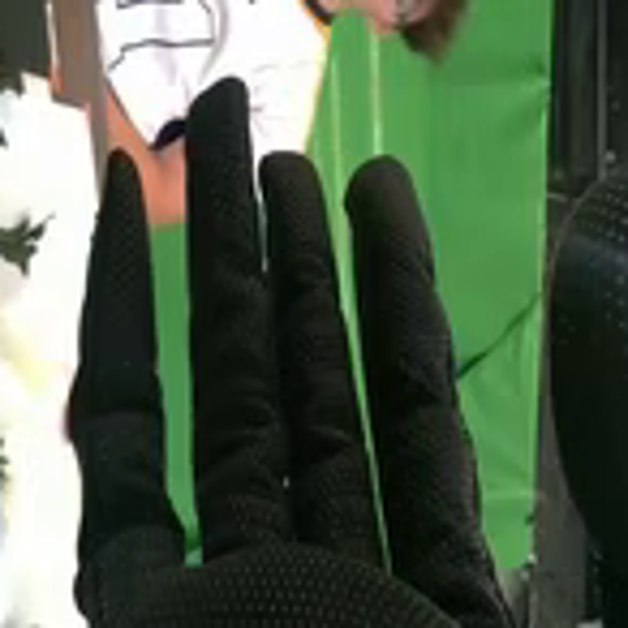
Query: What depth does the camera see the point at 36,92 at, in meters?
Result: 0.31 m.
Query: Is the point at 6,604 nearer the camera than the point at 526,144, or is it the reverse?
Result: The point at 6,604.
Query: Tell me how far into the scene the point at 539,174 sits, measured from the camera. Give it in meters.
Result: 1.62 m.
